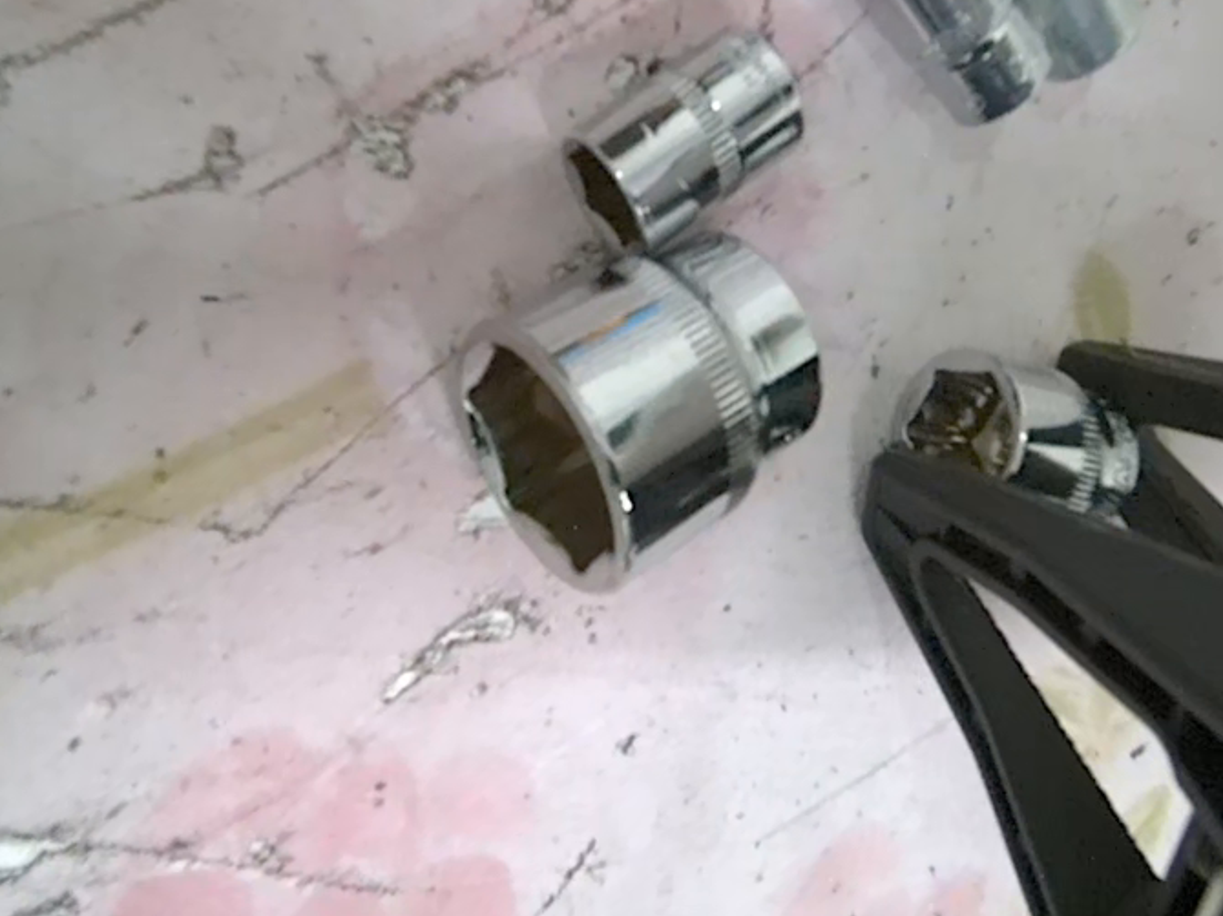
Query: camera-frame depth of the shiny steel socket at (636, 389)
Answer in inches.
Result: Its depth is about 5.0 in.
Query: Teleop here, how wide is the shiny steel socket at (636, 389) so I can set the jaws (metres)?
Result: Approximately 0.029 m.
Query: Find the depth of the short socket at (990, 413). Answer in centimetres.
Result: It's roughly 18.3 cm from the lens.
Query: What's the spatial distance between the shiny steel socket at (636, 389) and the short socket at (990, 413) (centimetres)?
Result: Roughly 7.5 cm in a straight line.
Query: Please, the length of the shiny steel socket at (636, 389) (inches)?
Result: It measures roughly 1.6 in.
